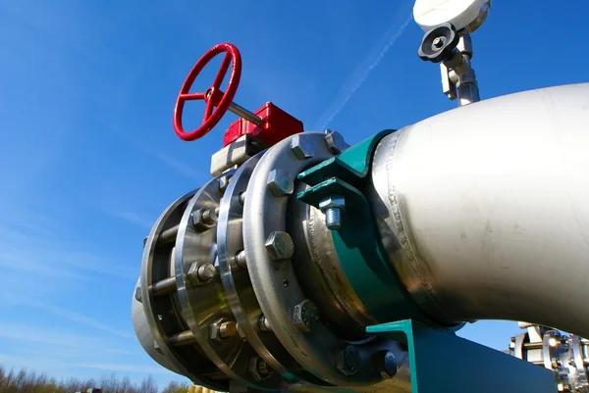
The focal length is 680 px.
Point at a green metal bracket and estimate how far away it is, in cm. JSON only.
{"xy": [364, 255], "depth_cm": 124.7}
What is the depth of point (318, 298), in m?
1.361
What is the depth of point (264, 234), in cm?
132.5
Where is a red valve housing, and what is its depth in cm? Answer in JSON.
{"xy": [268, 126], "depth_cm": 181.6}
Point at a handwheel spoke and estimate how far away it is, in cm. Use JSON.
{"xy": [222, 72], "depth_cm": 189.8}
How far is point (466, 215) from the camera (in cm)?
114.0
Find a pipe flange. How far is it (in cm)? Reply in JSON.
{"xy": [283, 273], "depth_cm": 133.0}
